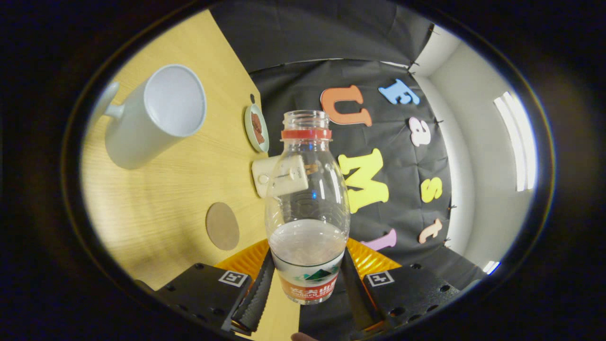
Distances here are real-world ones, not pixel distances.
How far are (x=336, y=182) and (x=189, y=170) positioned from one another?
262mm

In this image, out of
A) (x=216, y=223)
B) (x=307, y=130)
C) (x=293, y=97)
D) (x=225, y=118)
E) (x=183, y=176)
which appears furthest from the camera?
(x=293, y=97)

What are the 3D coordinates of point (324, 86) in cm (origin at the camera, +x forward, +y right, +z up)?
(81.4, 10.5, 64.2)

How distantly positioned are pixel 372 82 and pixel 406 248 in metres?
1.42

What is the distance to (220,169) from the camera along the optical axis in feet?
1.07

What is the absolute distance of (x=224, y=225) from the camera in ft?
0.91

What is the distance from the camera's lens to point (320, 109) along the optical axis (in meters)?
0.81

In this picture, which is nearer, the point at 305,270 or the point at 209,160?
the point at 305,270

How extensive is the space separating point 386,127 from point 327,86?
0.48 m

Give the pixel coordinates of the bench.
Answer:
(161, 208)

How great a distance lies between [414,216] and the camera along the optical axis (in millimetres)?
863

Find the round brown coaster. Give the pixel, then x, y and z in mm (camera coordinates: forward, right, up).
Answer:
(222, 226), at (272, -175, -118)

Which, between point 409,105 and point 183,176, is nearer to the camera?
point 183,176

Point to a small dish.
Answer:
(256, 128)

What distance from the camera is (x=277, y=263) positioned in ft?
0.34

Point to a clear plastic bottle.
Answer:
[307,204]

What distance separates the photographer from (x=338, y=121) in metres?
0.81

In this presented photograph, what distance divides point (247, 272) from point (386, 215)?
94.0 cm

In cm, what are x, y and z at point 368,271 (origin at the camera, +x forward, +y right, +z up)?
(7.6, 4.0, -7.0)

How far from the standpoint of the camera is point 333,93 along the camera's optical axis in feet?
2.69

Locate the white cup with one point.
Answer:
(151,115)

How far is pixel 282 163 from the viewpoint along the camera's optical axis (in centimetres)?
9.7
